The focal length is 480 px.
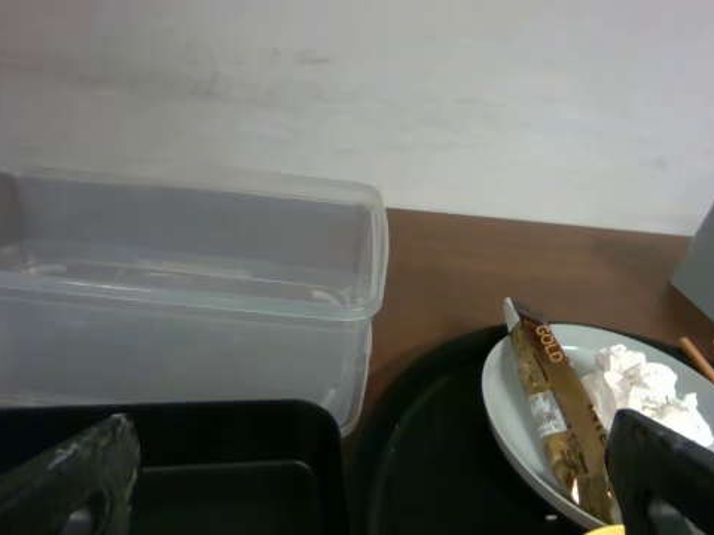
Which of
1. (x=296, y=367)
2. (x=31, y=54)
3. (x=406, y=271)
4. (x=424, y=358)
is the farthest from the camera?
(x=31, y=54)

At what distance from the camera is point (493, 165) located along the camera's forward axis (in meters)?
0.606

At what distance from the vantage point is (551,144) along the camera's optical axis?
59.3 centimetres

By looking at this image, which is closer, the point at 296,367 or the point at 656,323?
the point at 296,367

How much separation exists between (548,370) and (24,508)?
0.314 m

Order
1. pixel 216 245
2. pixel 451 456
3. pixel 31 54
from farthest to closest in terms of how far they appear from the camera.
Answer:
pixel 31 54 → pixel 216 245 → pixel 451 456

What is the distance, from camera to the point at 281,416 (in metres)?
0.265

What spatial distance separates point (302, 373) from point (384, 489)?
8.0 cm

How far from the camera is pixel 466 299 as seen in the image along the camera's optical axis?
461 mm

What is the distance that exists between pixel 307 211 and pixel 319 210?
0.011 metres

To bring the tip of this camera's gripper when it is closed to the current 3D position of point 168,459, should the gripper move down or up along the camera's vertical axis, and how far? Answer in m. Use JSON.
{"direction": "down", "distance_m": 0.072}

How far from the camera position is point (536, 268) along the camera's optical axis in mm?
529

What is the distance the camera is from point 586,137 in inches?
23.18

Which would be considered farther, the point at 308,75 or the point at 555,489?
the point at 308,75

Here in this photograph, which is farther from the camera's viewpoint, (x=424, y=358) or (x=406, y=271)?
(x=406, y=271)

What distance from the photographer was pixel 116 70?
0.548 metres

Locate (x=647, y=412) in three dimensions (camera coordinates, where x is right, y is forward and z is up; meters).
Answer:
(0.188, 0.302, -0.094)

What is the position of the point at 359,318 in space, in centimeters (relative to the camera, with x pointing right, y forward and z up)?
(0.1, 24.2, -2.6)

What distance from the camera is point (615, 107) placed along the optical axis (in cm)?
57.1

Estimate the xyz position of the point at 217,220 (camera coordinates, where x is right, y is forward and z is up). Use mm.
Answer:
(-121, 426, 41)

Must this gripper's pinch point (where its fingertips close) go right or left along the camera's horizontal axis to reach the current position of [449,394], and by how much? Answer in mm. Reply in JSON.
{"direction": "right", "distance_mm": 63}

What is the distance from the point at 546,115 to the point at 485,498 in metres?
0.466

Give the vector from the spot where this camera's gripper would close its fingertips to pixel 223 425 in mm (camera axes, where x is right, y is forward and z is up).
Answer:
(-75, 168, -52)

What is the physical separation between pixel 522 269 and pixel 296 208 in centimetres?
26.3

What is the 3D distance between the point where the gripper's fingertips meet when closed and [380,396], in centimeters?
25.0

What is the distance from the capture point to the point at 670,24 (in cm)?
52.6

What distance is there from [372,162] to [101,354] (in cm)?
41.5
